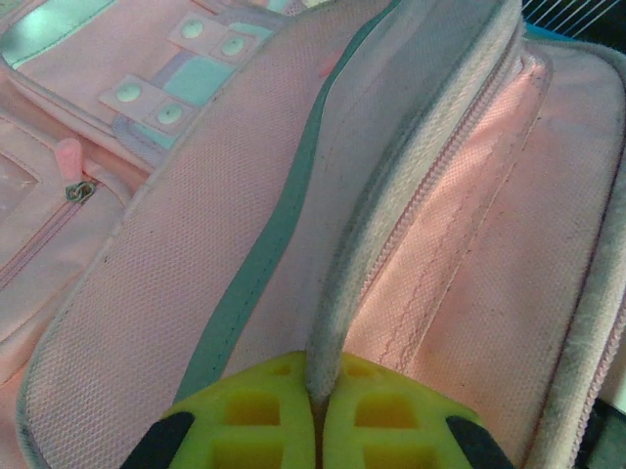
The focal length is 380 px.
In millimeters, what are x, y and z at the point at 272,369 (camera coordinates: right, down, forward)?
(-8, 28, 79)

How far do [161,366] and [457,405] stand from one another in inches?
3.66

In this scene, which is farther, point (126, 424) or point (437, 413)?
point (126, 424)

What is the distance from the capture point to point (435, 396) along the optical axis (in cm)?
6.8

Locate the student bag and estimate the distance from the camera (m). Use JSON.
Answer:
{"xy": [197, 245], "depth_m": 0.136}

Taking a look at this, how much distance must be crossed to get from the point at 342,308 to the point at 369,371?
14 millimetres

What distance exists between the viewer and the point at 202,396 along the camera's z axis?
0.069 m

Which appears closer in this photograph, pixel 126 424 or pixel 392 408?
pixel 392 408

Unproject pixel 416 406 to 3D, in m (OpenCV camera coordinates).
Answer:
(0.018, 0.030, 0.065)

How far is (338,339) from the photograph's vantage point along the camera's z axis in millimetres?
77

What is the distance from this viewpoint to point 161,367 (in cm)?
12.1

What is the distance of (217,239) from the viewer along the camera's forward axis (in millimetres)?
137

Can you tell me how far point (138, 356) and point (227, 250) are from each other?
0.146ft

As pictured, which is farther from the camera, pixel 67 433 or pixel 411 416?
pixel 67 433

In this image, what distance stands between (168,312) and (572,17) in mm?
654

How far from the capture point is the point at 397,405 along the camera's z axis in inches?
2.71

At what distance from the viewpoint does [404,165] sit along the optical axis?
0.084 metres

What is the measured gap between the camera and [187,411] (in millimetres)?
64
